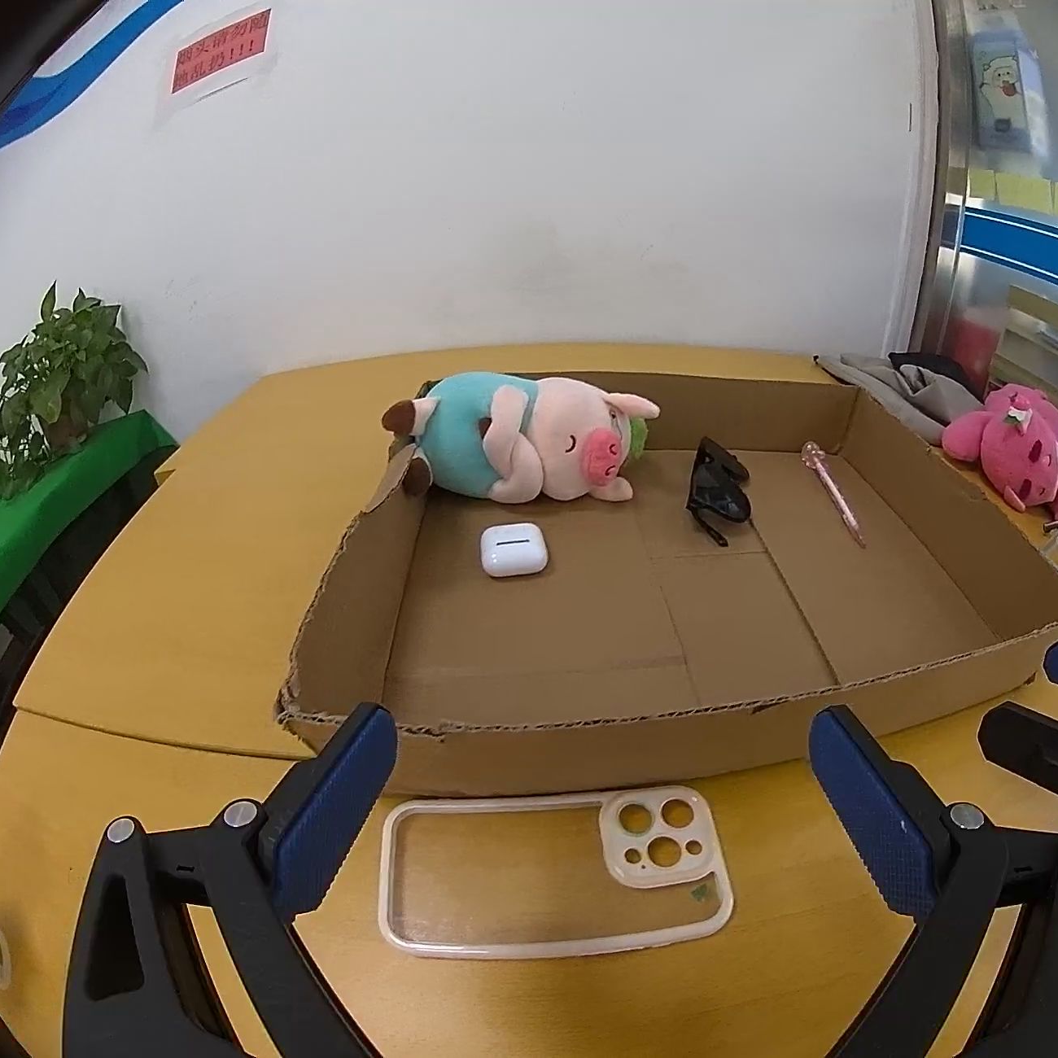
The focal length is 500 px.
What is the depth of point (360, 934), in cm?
15.1
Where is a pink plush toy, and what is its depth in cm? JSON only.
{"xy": [1015, 439], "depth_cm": 44.6}
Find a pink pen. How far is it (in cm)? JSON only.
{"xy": [811, 453], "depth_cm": 47.3}
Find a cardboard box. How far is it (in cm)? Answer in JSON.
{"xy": [657, 655], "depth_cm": 28.3}
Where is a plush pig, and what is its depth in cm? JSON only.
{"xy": [504, 439], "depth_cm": 34.3}
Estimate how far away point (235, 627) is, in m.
0.282
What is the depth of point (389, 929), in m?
0.151
